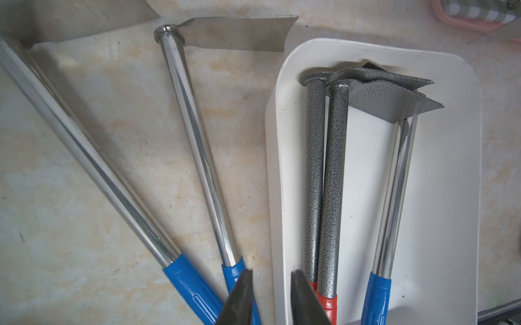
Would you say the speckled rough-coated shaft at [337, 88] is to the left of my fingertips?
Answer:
Nope
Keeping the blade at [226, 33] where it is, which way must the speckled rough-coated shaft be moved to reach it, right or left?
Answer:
Left
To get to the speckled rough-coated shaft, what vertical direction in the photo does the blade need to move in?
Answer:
Down
